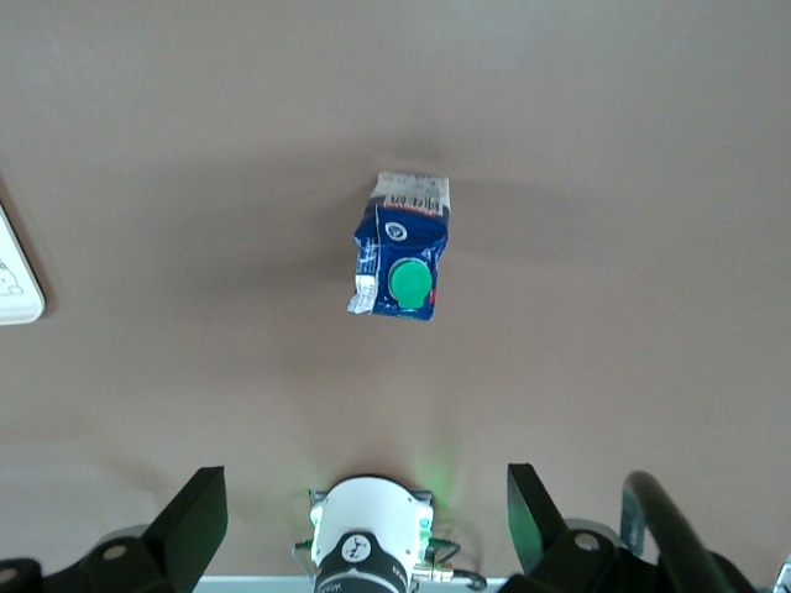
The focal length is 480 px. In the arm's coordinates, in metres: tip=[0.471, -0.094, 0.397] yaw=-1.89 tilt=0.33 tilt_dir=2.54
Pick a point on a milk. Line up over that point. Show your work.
Milk: at (402, 246)
Spot straight below the gripper: (405, 263)
Error right in the image ≈ -0.003 m
Error up in the image ≈ 0.011 m
Image right, in the arm's axes = (cos(yaw), sin(yaw)) = (cos(-1.89), sin(-1.89)) = (-0.314, -0.949)
Image up, in the arm's axes = (-sin(yaw), cos(yaw)) = (0.949, -0.314)
Move = error right × image right + error up × image up = -0.003 × (-0.314, -0.949) + 0.011 × (0.949, -0.314) = (0.011, -0.001) m
Target = tip + move = (0.471, -0.094) + (0.011, -0.001) = (0.482, -0.095) m
Length of the move = √(0.011² + (-0.001)²) = 0.011 m
Lined up to begin with (within 0.02 m)? 0.011 < 0.02, so yes
